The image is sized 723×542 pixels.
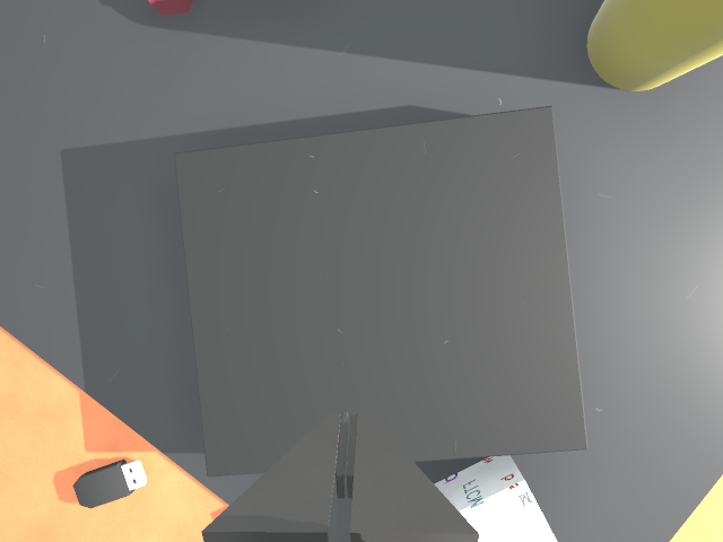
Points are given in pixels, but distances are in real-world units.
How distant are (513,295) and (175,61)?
0.214 m

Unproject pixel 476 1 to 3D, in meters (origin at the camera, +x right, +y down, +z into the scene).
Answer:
(0.059, -0.139, 0.251)

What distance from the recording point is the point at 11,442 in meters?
0.274

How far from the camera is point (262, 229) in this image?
229mm

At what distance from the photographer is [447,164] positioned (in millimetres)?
222

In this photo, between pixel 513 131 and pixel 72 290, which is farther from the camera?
pixel 72 290

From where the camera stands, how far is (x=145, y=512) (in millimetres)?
269

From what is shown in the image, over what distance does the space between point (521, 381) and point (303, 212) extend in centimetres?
12.6

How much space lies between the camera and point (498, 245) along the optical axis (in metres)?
0.221

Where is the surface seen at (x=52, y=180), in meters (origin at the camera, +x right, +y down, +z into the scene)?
(-0.171, -0.050, 0.269)

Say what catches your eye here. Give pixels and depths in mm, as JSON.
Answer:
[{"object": "box", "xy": [497, 501], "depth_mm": 215}, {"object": "plug", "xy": [110, 482], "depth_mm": 262}]

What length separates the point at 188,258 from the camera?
9.11 inches

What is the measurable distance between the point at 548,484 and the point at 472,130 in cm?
18.2

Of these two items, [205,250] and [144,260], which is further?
[144,260]

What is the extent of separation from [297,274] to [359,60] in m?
0.119

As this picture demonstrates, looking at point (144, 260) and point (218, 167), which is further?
point (144, 260)

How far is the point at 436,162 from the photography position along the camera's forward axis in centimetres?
22.2

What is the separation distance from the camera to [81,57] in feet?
0.877
